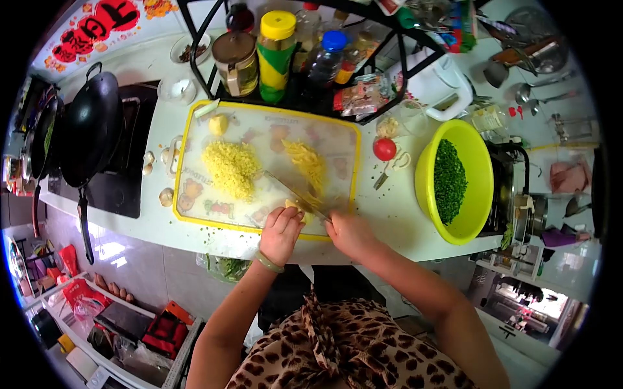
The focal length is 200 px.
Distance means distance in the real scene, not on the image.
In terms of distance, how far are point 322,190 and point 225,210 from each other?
23.0 cm

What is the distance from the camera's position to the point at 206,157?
0.399m

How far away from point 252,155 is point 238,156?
3.3 centimetres

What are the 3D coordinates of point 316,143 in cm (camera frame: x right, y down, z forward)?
(3.1, -11.9, 46.5)

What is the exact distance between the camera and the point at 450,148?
51.2 cm

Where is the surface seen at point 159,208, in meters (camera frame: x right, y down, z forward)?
(-0.371, 0.038, 0.418)

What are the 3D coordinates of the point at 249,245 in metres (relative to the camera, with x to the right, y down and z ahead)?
(-0.130, 0.126, 0.458)

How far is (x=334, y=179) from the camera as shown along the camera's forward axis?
47.4cm

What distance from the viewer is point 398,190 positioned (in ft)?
1.694

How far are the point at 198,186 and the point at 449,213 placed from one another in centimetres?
71.5

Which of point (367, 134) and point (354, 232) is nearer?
point (354, 232)

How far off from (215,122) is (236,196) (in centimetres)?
17.2

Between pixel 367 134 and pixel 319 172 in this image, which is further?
pixel 367 134

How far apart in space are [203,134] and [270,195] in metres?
0.216

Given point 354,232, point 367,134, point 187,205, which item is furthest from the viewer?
point 367,134

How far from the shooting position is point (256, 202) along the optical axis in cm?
44.8

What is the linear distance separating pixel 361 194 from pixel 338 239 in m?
0.178

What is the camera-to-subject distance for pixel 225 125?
1.339 feet

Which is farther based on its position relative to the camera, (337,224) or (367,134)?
(367,134)

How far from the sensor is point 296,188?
17.95 inches

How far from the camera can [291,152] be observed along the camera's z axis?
44.7 cm

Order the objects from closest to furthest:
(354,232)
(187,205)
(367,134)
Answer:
(354,232) → (187,205) → (367,134)

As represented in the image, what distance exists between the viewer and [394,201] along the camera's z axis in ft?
1.690
